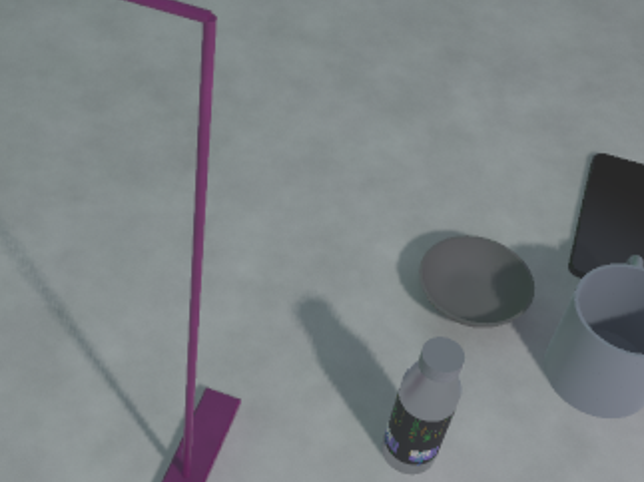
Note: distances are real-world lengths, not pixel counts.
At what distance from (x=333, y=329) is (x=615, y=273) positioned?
0.230 meters

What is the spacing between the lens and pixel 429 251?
98.9 centimetres

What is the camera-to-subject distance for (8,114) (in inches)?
42.34

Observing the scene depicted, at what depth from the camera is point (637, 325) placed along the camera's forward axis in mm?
962

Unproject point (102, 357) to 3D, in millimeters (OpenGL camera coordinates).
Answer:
(-178, -95, -907)

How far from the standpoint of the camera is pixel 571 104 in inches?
46.25

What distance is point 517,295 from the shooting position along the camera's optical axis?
0.986m

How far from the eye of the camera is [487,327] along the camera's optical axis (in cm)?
95.3

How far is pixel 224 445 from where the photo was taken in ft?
2.849

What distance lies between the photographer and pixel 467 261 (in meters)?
1.010

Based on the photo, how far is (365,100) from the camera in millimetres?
1145

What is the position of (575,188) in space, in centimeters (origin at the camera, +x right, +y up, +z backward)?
(23.8, 4.9, -109.7)

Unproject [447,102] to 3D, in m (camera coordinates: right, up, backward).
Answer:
(0.125, 0.138, -1.156)
